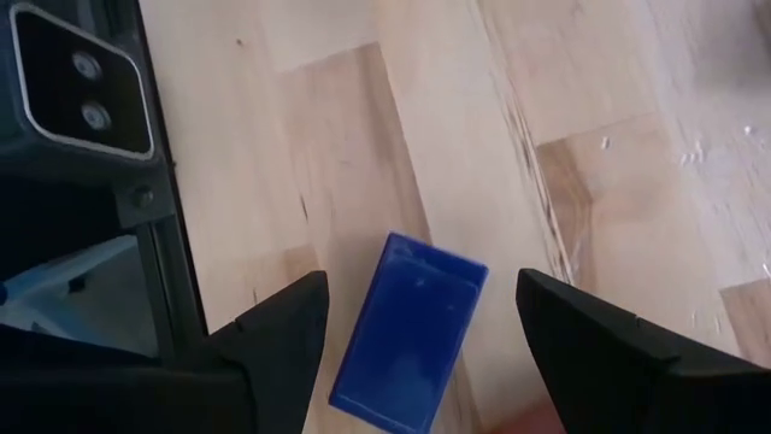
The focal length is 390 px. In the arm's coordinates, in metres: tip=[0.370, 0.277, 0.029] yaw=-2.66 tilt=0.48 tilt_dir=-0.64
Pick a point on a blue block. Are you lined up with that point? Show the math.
Blue block: at (410, 332)
Where the gripper would land: (438, 277)
Gap right in the image ~ -0.008 m
Gap up in the image ~ -0.018 m
Image right, in the arm's axes = (cos(yaw), sin(yaw)) = (cos(-2.66), sin(-2.66)) = (-0.886, -0.463)
Image up, in the arm's axes = (-sin(yaw), cos(yaw)) = (0.463, -0.886)
Move = gap right * image right + gap up * image up = -0.008 * (-0.886, -0.463) + (-0.018) * (0.463, -0.886) = (-0.001, 0.020) m
New position = tip + move = (0.370, 0.277) + (-0.001, 0.020) = (0.369, 0.297) m
Distance to move = sqrt((-0.001)**2 + 0.020**2) = 0.02002 m
Lined up (within 0.02 m)? 0.02002 >= 0.02, so no
